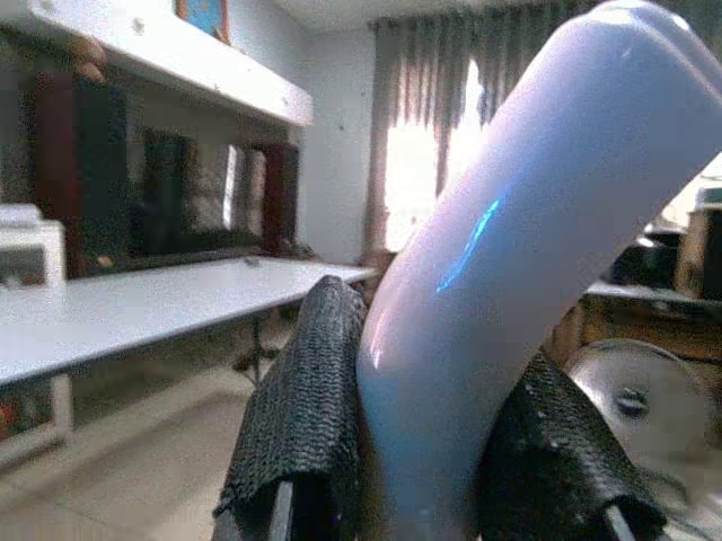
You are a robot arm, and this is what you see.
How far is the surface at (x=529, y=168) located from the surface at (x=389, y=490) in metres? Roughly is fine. 0.05
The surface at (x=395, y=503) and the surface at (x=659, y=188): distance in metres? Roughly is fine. 0.06
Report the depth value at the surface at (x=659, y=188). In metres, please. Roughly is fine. 0.06
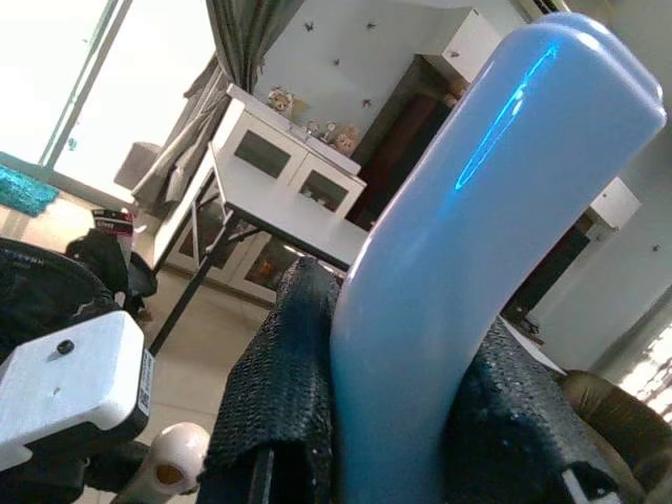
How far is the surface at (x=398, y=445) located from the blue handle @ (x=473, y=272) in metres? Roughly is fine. 0.03
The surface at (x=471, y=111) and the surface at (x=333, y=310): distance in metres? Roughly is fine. 0.04
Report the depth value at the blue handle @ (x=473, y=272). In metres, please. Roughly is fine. 0.06
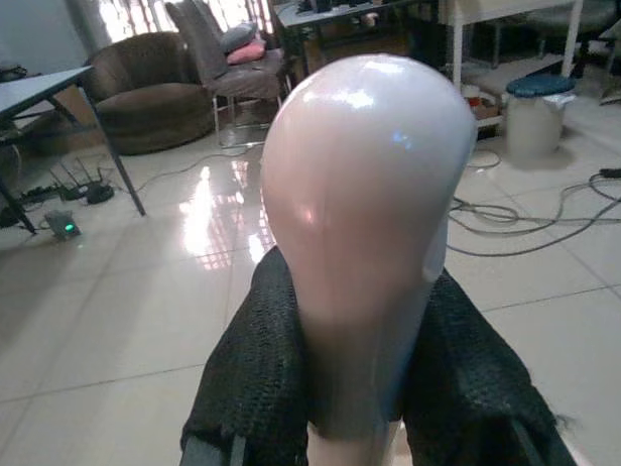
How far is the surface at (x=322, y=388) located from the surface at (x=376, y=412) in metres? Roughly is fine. 0.01
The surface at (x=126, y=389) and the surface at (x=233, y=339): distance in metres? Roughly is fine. 1.09
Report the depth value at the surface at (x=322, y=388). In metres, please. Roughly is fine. 0.07
